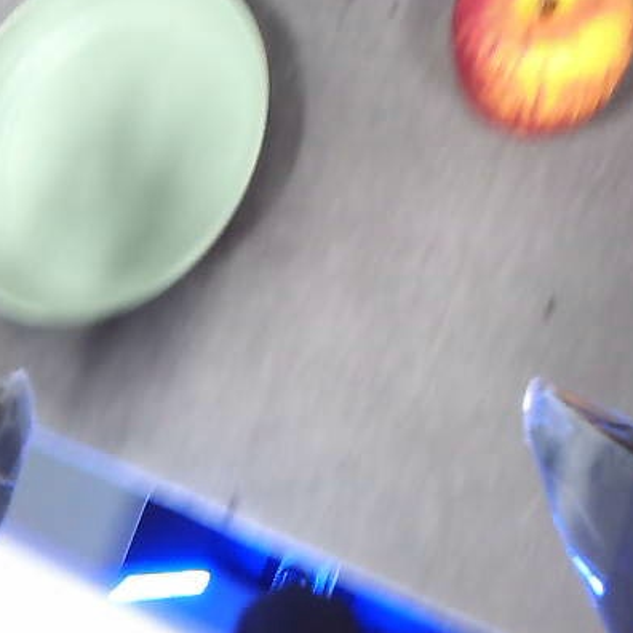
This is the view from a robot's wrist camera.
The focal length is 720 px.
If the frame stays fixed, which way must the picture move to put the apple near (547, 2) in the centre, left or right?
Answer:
Left
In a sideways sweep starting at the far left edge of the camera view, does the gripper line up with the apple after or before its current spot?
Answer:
After
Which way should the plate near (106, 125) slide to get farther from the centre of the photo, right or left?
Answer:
Left
